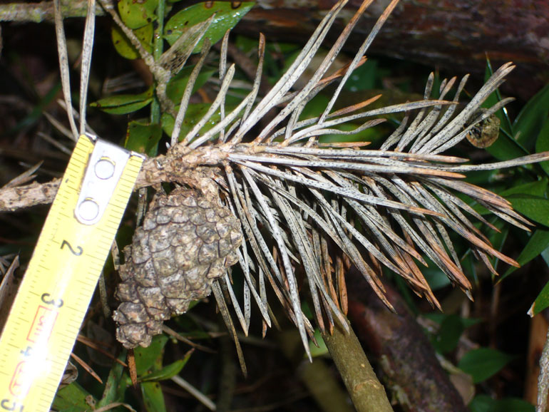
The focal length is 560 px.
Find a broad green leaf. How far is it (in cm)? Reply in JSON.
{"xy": [192, 119], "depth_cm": 12.7}
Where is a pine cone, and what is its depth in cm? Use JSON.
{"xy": [173, 261], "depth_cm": 9.3}
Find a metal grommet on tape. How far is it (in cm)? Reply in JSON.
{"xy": [100, 180], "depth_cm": 9.9}
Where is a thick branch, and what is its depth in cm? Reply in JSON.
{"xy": [401, 350], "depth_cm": 14.5}
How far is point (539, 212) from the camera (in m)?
0.12
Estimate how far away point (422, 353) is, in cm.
14.6
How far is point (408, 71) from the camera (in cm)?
19.4
